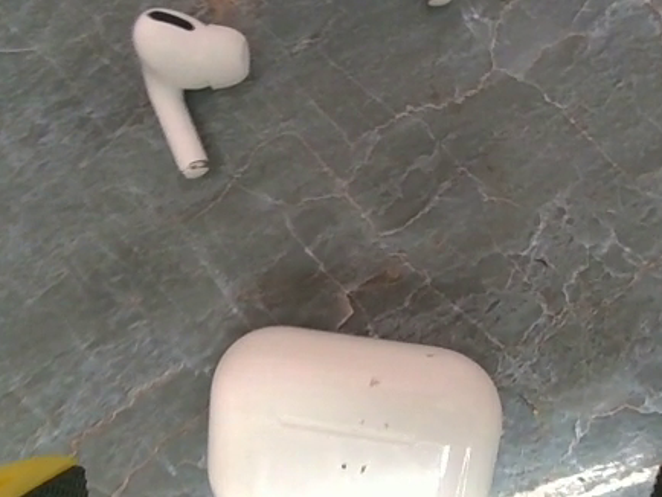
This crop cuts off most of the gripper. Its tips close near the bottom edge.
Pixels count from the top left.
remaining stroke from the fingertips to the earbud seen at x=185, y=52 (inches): 2.1
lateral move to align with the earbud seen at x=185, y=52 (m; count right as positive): -0.036
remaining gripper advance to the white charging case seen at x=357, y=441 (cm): 2.0
